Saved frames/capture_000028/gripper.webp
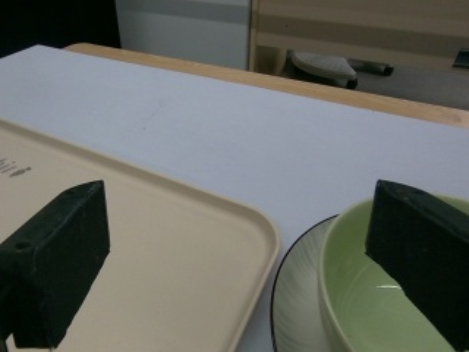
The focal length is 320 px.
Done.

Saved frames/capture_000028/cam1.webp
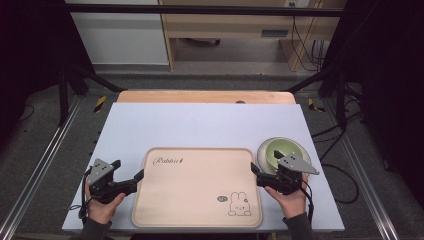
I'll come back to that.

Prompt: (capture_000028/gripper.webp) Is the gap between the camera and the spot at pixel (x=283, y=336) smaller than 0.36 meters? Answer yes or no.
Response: yes

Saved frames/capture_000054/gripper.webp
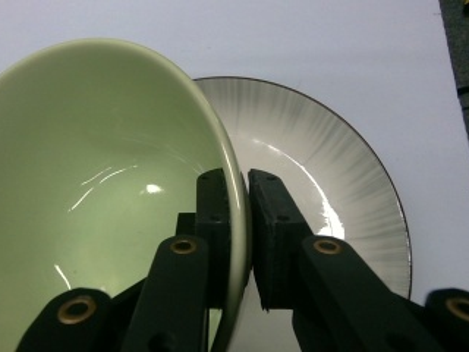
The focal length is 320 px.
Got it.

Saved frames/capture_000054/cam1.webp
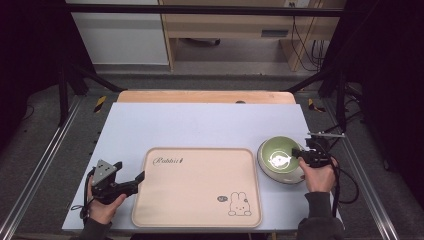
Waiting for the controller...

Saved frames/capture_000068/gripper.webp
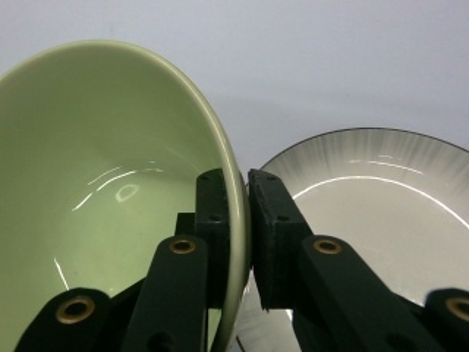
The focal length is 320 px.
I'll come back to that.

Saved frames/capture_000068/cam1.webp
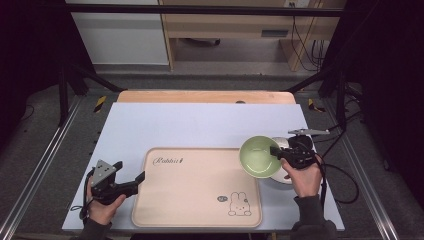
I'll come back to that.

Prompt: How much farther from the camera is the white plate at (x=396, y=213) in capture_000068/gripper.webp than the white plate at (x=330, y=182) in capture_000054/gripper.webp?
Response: 0.040 meters

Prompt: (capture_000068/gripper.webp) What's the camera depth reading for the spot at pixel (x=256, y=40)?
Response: 0.315 meters

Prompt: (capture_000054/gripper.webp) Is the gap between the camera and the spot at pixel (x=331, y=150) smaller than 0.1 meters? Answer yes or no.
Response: no

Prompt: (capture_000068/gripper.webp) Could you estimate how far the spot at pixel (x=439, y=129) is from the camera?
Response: 0.242 meters

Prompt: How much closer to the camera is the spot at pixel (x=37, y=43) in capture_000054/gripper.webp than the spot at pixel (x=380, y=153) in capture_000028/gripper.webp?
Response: 0.076 meters

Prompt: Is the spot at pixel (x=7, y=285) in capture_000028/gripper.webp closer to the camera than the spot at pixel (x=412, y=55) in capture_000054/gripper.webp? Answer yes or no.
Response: yes

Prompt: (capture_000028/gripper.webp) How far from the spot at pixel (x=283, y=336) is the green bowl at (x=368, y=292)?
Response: 0.063 meters

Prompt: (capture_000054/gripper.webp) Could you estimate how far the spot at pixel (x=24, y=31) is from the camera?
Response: 0.266 meters

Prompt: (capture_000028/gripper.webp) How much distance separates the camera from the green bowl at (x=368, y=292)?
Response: 0.191 meters

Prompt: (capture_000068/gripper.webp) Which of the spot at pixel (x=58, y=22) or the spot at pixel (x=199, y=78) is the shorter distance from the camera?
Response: the spot at pixel (x=199, y=78)

